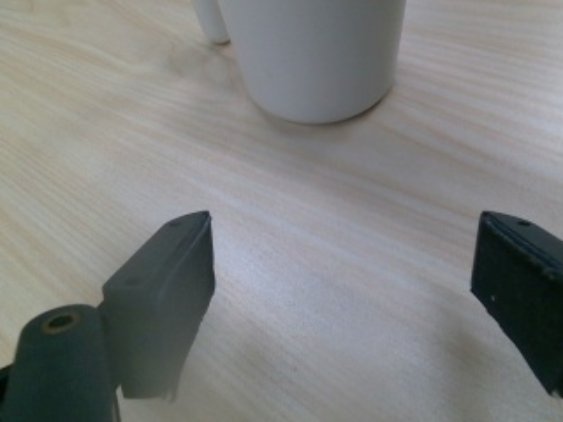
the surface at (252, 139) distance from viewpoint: 16.8 cm
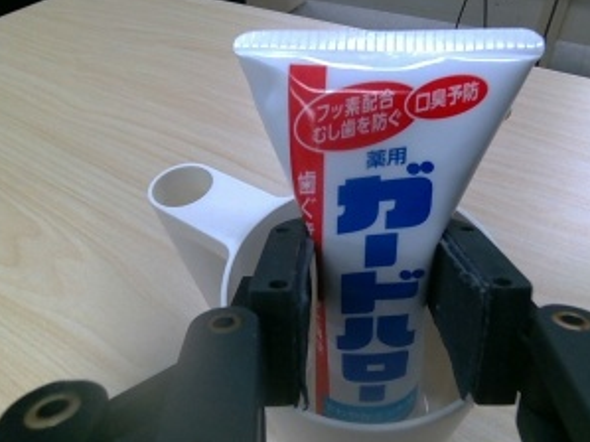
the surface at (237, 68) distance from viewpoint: 40.2 cm
